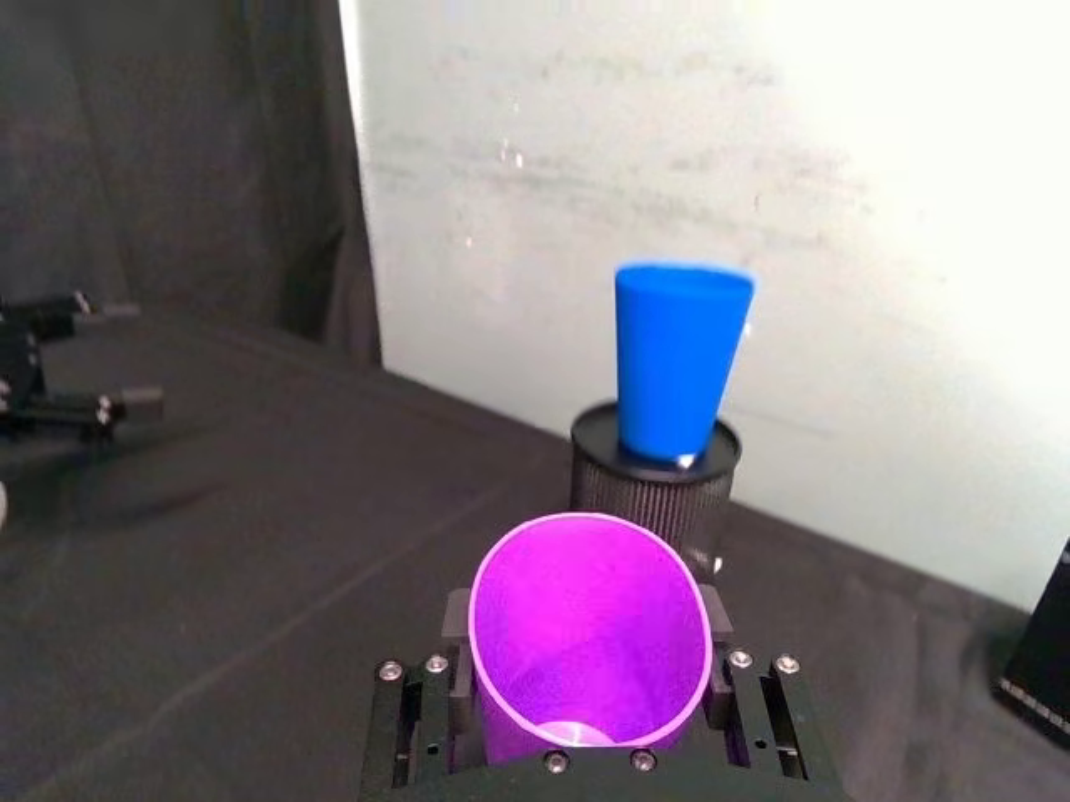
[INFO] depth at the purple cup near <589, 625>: 17.1 cm
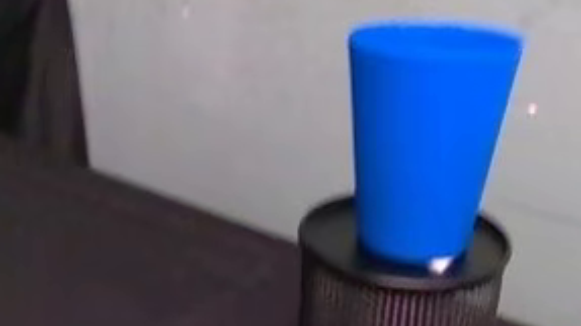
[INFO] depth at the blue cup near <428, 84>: 27.1 cm
